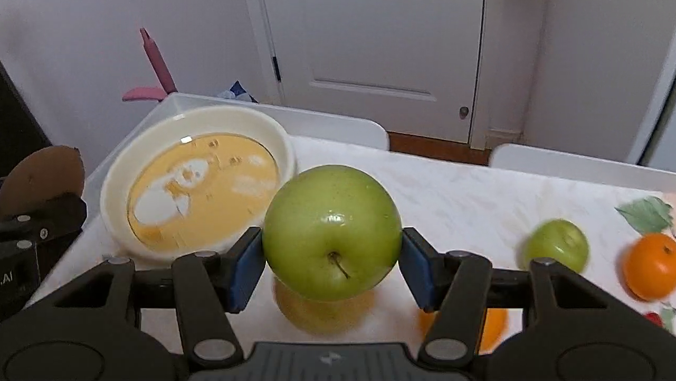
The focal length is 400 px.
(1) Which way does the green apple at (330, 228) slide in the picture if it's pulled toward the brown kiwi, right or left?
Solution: left
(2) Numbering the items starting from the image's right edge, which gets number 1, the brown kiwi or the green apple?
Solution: the green apple
